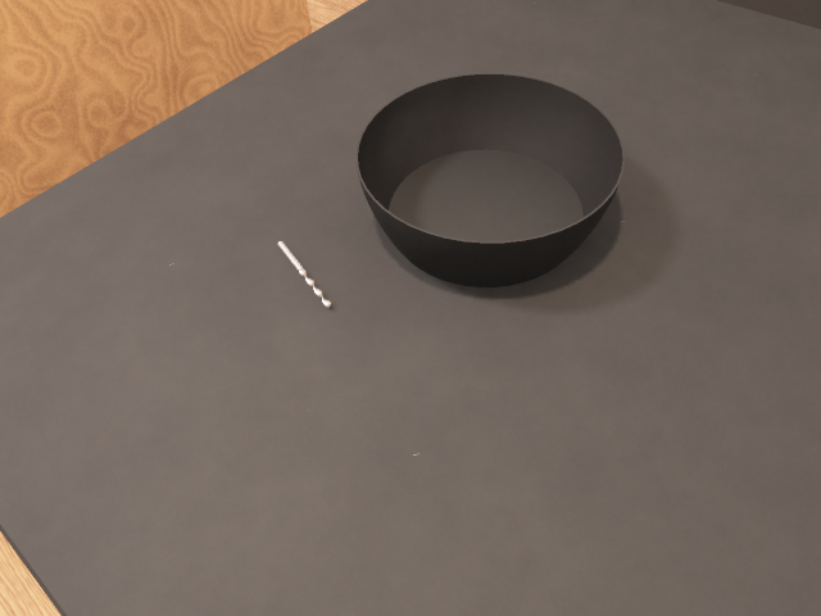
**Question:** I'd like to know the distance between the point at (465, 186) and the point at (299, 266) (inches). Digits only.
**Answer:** 4.6

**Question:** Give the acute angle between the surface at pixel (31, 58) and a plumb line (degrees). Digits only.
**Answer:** 0

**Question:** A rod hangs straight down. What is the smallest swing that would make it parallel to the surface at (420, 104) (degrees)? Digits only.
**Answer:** 9

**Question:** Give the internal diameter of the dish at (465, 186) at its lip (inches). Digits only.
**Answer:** 5.7

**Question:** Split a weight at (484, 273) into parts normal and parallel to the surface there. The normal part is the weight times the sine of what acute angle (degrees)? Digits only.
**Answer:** 18

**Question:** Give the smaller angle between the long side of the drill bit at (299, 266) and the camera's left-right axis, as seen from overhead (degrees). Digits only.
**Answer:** 56

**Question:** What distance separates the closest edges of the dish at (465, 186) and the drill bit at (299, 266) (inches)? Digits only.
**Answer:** 1.9

